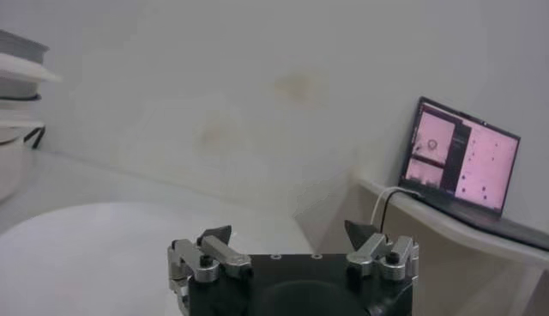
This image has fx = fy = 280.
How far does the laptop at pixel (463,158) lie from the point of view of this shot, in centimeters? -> Around 80 cm
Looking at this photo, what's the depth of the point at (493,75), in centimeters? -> Around 81 cm
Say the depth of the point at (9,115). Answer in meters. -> Around 0.32 m
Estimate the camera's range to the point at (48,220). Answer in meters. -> Around 0.34 m
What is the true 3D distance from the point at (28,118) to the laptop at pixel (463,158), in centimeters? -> Around 96 cm
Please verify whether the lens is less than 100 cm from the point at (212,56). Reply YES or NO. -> YES
